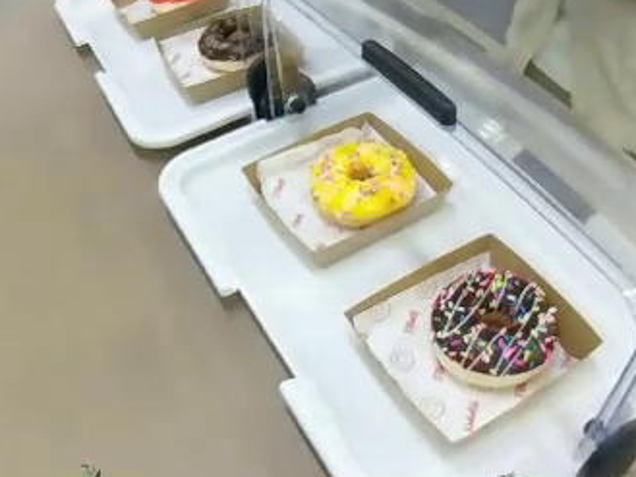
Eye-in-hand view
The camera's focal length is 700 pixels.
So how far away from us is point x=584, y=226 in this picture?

approximately 35.5cm

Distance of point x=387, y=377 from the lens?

approximately 50.9cm

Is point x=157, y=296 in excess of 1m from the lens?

no

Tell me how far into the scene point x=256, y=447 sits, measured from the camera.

approximately 48.6cm

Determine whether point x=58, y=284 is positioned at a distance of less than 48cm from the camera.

no

